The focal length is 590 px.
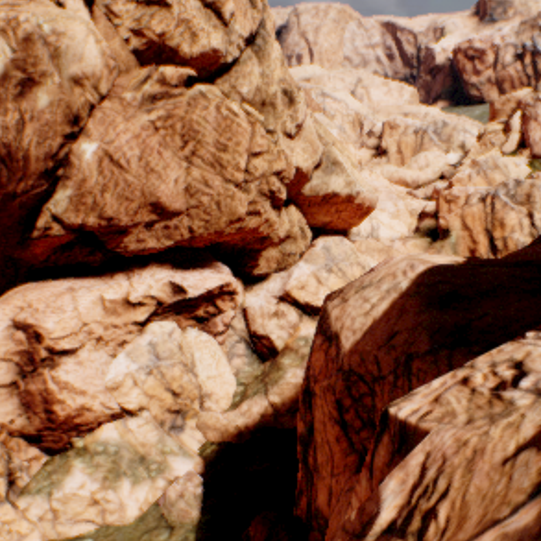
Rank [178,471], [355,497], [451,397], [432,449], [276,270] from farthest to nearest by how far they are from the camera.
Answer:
1. [276,270]
2. [178,471]
3. [355,497]
4. [451,397]
5. [432,449]

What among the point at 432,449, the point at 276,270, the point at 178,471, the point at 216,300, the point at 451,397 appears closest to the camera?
the point at 432,449

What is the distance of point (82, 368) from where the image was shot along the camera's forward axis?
32.8 meters

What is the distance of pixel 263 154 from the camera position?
124ft

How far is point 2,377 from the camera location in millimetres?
31876

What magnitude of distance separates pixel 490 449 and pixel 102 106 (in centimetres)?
3245

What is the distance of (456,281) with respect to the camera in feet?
61.8

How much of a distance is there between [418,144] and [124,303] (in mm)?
55701

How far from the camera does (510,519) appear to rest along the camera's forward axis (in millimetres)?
5499

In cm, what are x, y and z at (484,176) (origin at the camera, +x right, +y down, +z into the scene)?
(2021, -876, 5373)

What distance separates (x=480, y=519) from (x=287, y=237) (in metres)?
38.0

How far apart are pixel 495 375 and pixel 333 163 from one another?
115 ft

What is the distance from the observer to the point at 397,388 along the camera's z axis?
16.6m

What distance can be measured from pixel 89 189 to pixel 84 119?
12.7 ft

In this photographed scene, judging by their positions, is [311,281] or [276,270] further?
[276,270]

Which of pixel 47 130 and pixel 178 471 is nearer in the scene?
pixel 47 130

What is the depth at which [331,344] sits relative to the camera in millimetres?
20629

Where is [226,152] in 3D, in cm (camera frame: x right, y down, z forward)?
(-226, -667, 3582)

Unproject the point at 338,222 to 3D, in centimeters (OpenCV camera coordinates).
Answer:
(551, -357, 4582)

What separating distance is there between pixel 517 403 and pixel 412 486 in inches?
79.6

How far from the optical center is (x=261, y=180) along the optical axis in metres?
38.3

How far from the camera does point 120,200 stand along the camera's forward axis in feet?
111
